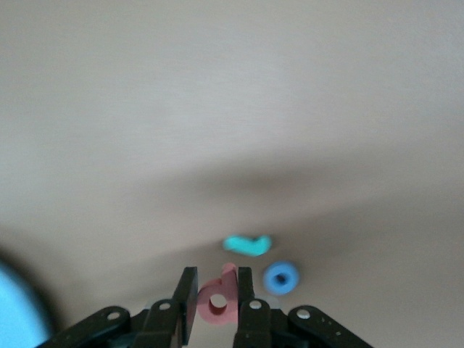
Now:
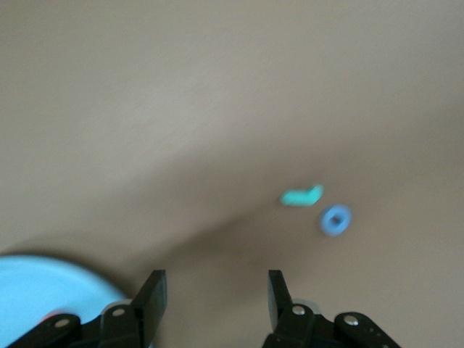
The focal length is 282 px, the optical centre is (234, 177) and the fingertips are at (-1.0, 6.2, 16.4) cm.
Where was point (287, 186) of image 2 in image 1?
[234, 230]
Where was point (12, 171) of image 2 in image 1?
out of view
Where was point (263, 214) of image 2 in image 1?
[202, 253]
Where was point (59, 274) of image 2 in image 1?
out of view
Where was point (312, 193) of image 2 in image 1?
[259, 243]
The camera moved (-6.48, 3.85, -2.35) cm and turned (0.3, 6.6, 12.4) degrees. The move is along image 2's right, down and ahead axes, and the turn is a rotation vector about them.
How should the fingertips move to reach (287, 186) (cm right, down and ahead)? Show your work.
Match in image 1: (234, 230)
Lens distortion: small
Corrected for the turn = (234, 230) rotated by (-0.3, -6.6, -12.4) degrees = (213, 234)
Parallax in x = 213 - 287 = -74 px
Pixels from centre = 213 - 234 = -21 px
Depth = (focal length · move right - pixels from centre · move ahead) / parallax = (282 · (-6.48) - (-21) · (-2.35)) / (-74) = (-1827.36 - 49.35) / (-74) = -1876.71 / (-74) = 25.4 cm
Right of the camera = (x - centre x) · depth / focal length = (287 - 234) · 25.4 / 282 = 4.8 cm
Down from the camera = (y - centre y) · depth / focal length = (186 - 177) · 25.4 / 282 = 0.8 cm
Offset = (right, down, depth) - fingertips = (4.8, 0.8, 25.4) - (-1.0, 6.2, 16.4) = (5.8, -5.4, 9.0) cm
Is that point where the fingertips would close? no
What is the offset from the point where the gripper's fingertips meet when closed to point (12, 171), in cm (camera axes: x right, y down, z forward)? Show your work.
Match in image 1: out of view, so can't triangulate
Estimated depth ≈ 22.2 cm
Right of the camera ≈ -17.7 cm
Down from the camera ≈ -0.5 cm
Offset = (right, down, depth) - fingertips = (-17.7, -0.5, 22.2) - (-1.0, 6.2, 16.4) = (-16.7, -6.7, 5.8) cm
Is that point where the fingertips would close? no
